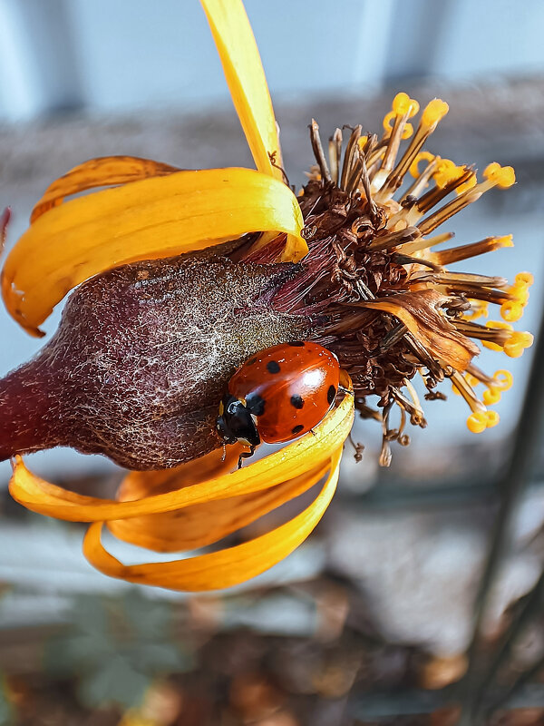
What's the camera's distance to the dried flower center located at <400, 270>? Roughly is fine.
About 0.05 meters.
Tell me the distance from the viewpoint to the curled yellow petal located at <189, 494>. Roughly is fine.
About 0.05 meters.
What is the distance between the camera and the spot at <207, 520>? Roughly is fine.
About 0.06 meters.
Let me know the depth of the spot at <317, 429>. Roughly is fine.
About 0.05 meters.
